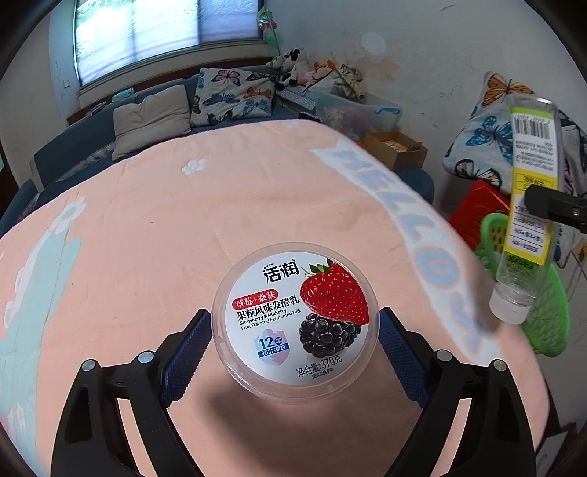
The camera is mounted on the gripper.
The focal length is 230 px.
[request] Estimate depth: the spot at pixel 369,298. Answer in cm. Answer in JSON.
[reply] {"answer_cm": 11.6}
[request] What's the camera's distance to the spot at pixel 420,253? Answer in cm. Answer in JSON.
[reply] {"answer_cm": 21.0}
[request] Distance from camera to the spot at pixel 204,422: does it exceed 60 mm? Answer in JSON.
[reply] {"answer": true}
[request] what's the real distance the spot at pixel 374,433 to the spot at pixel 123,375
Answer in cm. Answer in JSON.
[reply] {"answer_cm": 14.8}
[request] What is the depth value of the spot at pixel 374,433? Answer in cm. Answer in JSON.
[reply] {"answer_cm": 10.6}
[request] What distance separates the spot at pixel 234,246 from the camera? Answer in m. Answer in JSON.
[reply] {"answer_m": 0.206}
